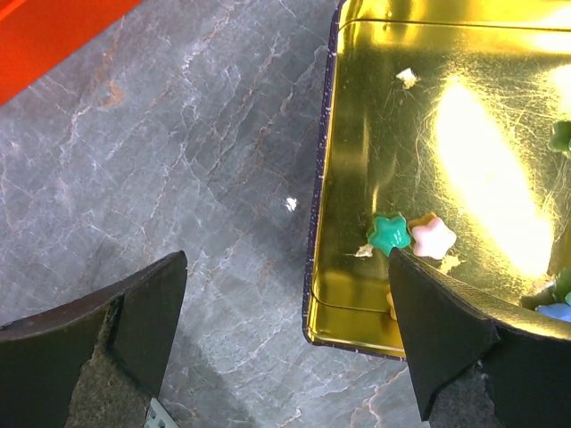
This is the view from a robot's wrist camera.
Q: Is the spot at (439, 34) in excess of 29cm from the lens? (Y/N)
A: N
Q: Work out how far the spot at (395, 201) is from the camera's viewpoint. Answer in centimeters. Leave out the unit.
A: 20.6
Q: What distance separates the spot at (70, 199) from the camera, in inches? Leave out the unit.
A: 9.4
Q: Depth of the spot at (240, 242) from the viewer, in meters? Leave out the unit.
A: 0.230
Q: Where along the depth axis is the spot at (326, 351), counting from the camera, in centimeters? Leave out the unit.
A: 23.9
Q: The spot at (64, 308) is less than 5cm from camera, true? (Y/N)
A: N
